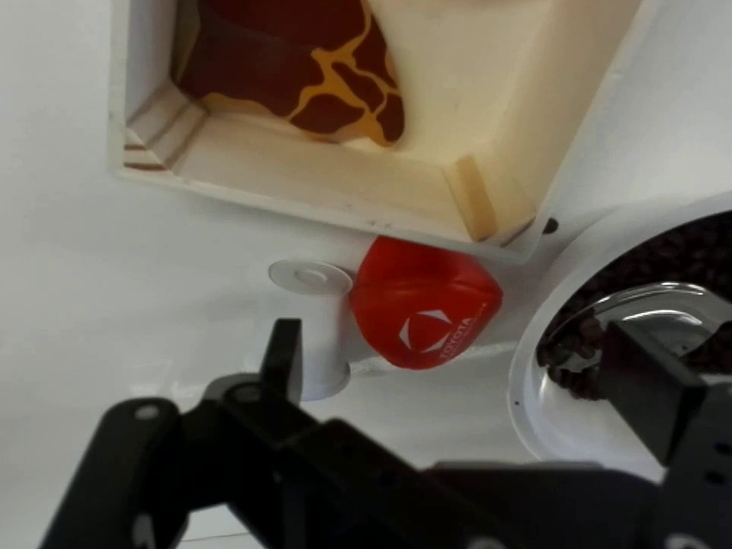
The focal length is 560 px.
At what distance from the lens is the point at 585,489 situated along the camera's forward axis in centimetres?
9.2

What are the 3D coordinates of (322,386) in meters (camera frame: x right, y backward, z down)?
(-0.018, -0.232, 0.047)

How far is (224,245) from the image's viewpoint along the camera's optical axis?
24.2 cm

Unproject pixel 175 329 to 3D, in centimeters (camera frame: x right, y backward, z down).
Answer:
(-9.2, -26.7, 2.7)

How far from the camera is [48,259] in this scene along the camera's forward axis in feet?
0.79

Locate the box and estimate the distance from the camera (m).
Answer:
(314, 163), 0.197 m

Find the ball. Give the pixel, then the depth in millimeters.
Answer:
(422,305), 212 millimeters

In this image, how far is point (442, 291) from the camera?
0.21 m

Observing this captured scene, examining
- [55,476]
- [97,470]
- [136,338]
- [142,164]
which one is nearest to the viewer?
[97,470]

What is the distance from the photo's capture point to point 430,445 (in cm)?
32.5

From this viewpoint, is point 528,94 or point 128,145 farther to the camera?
point 528,94

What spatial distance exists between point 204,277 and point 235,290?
0.049 feet

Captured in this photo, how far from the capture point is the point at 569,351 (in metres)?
0.26

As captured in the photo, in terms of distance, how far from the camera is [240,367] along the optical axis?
28.2cm

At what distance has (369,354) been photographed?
28.2cm

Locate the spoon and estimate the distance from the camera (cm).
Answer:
(698, 305), 24.8 cm

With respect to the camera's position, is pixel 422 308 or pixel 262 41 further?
pixel 422 308

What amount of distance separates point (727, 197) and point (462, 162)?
0.294ft

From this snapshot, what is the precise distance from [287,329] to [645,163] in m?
0.17

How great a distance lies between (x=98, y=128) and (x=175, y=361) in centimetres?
12.0
